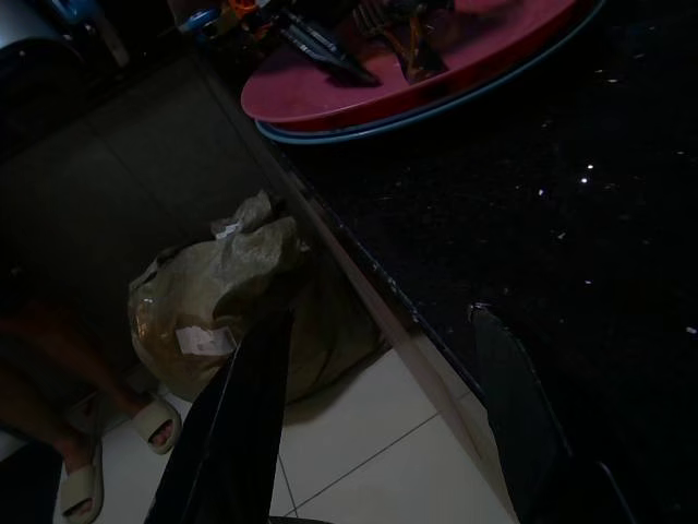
1. If I'm looking through this camera, how far away is the point at x=383, y=264 (millimetres)?
About 164 millimetres
2. Estimate the camera's range to the point at x=156, y=70. Report lengths in millimetres.
About 947 millimetres
3. Say whether the point at x=343, y=222 is located less than 100 millimetres from the camera that shot this. Return a boolean.
False
